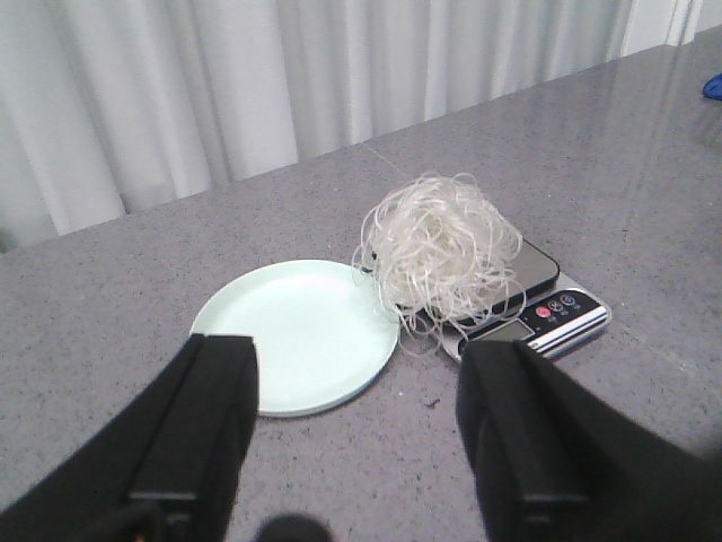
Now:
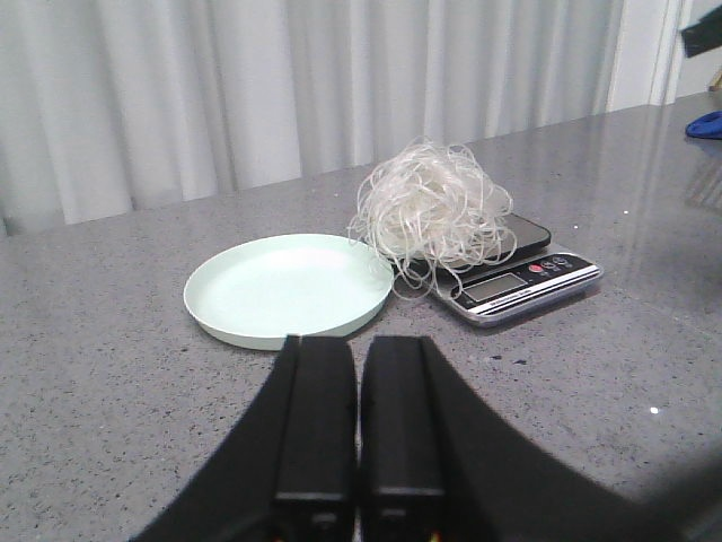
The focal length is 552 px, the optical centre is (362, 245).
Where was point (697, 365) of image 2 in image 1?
[700, 434]
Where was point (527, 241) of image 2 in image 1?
[535, 279]
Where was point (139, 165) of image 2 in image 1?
[127, 165]
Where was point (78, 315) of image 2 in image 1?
[84, 367]
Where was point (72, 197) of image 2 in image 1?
[62, 208]
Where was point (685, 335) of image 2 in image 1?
[689, 394]
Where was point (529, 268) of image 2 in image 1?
[536, 311]
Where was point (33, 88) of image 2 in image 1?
[5, 103]
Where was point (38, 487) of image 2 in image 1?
out of view
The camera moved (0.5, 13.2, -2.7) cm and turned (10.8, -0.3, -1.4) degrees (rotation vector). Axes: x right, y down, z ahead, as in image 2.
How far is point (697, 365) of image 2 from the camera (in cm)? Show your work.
Match in image 1: (700, 434)
Lens distortion: small
With the camera's turn undone = (700, 434) rotated by (-10.8, 0.3, 1.4) degrees = (728, 570)
Parallax in y = 570 - 365 = 205 px
Pixels from centre = 570 - 245 = 325 px
Depth = (focal length * move down - pixels from centre * move ahead) / parallax = (552 * 13.2 - 325 * (-2.7)) / 205 = (7286.4 - (-877.5)) / 205 = 8163.9 / 205 = 39.8 cm
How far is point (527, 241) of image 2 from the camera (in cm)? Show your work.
Match in image 1: (535, 279)
Lens distortion: small
With the camera's turn undone = (535, 279) rotated by (-10.8, 0.3, 1.4) degrees = (541, 391)
Parallax in y = 391 - 241 = 150 px
Pixels from centre = 391 - 245 = 146 px
Depth = (focal length * move down - pixels from centre * move ahead) / parallax = (552 * 13.2 - 146 * (-2.7)) / 150 = (7286.4 - (-394.2)) / 150 = 7680.6 / 150 = 51.2 cm
